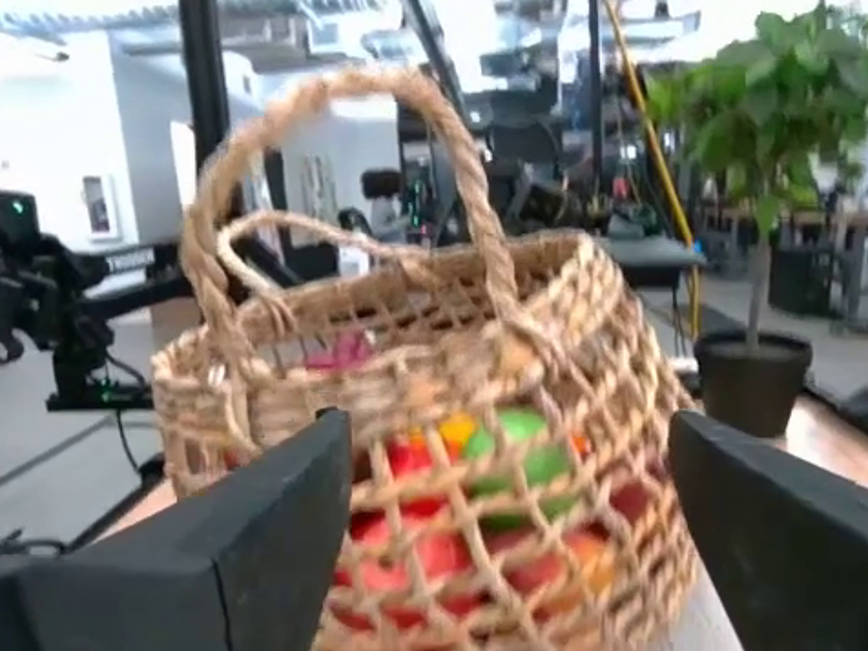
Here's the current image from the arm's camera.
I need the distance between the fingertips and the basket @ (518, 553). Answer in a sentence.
The fingertips are 14.2 centimeters from the basket @ (518, 553).

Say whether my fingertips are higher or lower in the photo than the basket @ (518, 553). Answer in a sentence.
The fingertips are higher in the photo.

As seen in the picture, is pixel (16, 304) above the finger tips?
Yes.

